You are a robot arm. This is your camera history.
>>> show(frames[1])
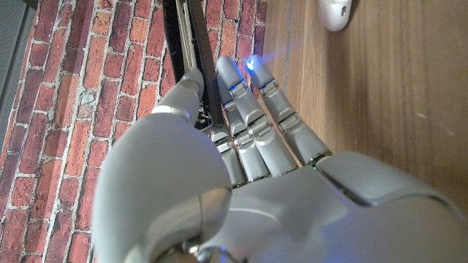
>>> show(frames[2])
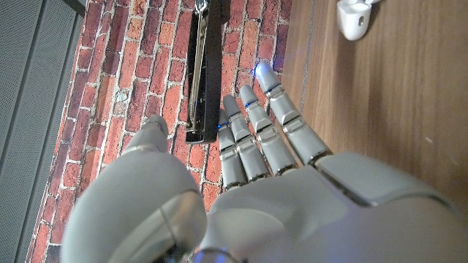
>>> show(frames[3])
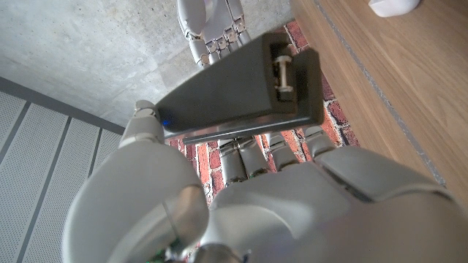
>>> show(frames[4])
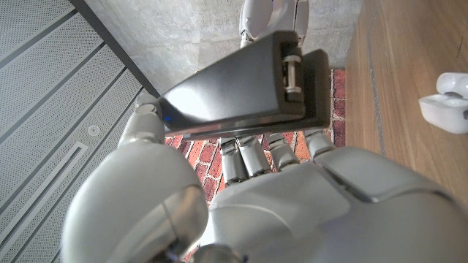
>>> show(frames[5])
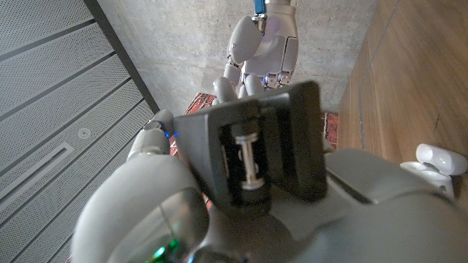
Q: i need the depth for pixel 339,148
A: Around 66.1 cm
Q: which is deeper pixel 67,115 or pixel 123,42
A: Pixel 123,42
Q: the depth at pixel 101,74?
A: Around 117.7 cm
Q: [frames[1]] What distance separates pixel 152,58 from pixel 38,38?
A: Around 40.7 cm
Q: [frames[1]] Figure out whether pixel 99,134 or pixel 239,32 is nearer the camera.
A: Pixel 99,134
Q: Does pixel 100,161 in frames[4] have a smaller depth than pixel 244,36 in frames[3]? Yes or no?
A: No
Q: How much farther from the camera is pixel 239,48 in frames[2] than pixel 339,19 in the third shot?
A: 26.2 cm
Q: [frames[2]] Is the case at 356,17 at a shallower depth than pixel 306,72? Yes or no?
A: Yes
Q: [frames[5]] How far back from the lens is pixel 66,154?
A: Around 106.9 cm
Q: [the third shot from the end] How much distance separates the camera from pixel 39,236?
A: Around 87.3 cm
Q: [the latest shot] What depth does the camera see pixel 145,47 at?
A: Around 116.3 cm
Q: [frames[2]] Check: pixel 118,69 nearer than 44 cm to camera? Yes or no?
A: No
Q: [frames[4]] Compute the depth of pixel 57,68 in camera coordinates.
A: Around 98.3 cm
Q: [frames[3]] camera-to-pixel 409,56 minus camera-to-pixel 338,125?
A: Around -35.0 cm
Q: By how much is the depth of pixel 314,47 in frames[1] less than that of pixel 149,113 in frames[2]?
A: 37.9 cm
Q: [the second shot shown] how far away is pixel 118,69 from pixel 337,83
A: Around 76.4 cm
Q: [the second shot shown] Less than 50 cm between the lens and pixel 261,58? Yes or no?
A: No
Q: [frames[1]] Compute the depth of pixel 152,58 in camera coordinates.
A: Around 61.0 cm
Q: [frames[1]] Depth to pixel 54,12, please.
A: Around 60.2 cm
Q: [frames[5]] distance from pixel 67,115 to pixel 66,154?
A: Around 23.8 cm
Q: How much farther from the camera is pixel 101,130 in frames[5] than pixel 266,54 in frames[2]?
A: 58.4 cm
